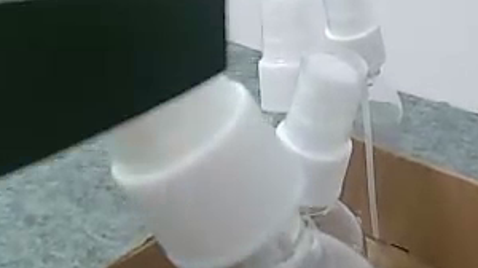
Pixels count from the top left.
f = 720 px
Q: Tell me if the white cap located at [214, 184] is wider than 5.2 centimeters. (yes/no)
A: no
